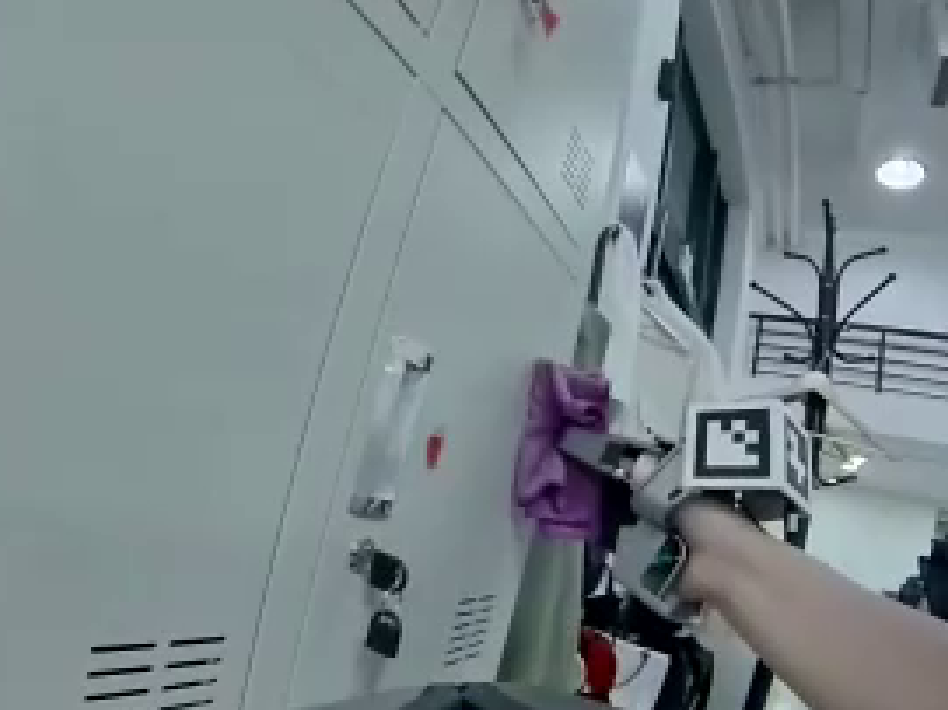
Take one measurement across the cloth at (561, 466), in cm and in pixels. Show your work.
Actual span ≈ 14.7 cm
Edge pixels: (557, 536), (567, 369)
Span in pixels = √((567 − 557)² + (536 − 369)²) = 167 px
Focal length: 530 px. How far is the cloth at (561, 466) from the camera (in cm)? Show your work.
Distance = focal length × actual span / span in pixels = 530 × 14.7 / 167 = 46.7 cm
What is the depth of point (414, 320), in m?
0.32
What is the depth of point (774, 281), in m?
5.71
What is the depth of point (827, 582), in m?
0.30
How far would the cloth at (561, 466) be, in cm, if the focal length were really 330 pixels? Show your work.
Distance = focal length × actual span / span in pixels = 330 × 14.7 / 167 = 29.0 cm
